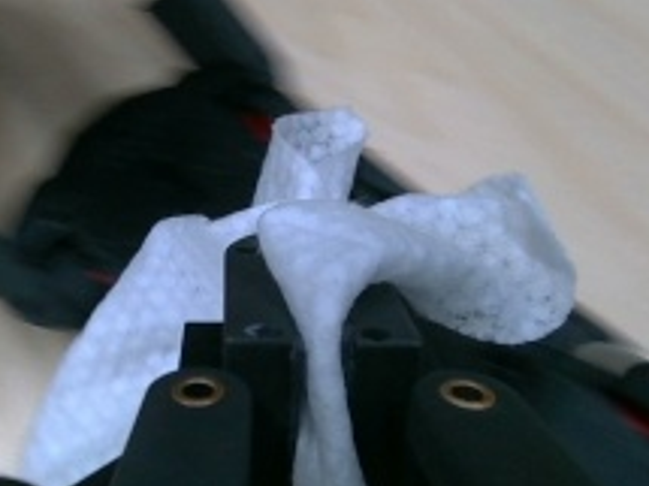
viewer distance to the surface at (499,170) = 18.7 cm
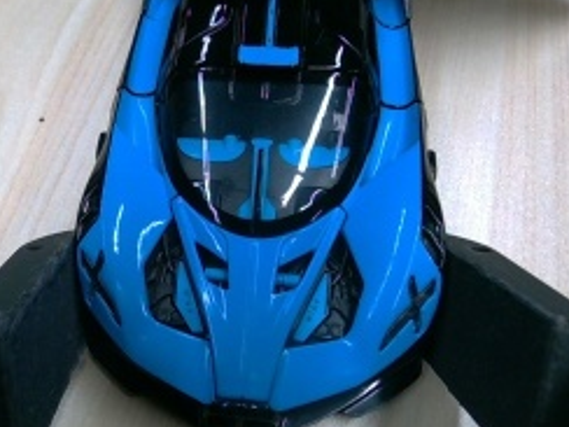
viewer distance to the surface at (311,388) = 7.7 cm
